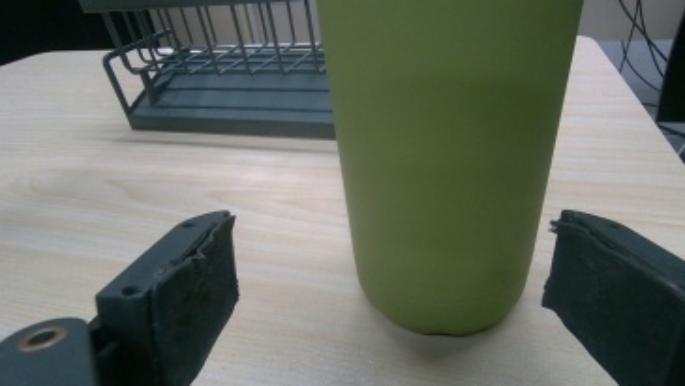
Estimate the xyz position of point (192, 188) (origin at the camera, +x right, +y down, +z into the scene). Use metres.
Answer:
(-0.097, -0.003, 0.268)

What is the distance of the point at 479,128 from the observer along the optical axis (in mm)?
107

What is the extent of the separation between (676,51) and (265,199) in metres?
1.378

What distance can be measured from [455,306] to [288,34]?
1.722 m

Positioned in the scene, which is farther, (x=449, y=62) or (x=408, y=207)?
(x=408, y=207)

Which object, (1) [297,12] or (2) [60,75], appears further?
(1) [297,12]

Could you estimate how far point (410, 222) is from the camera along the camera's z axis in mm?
127

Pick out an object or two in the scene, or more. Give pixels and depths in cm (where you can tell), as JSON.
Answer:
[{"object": "wire basket", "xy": [229, 83]}, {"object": "bottle", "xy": [445, 148], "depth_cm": 11.1}]

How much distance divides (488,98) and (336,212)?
0.449 feet

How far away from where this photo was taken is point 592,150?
0.821 feet

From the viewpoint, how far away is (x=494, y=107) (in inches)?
4.08

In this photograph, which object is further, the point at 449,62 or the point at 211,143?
the point at 211,143

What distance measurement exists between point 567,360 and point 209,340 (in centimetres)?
12.6

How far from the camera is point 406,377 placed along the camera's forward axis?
143mm

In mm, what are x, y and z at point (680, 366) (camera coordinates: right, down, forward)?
(55, 28, 64)

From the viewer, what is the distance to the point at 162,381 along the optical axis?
67 mm

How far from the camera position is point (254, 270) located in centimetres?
19.8

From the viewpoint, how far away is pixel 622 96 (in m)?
0.311
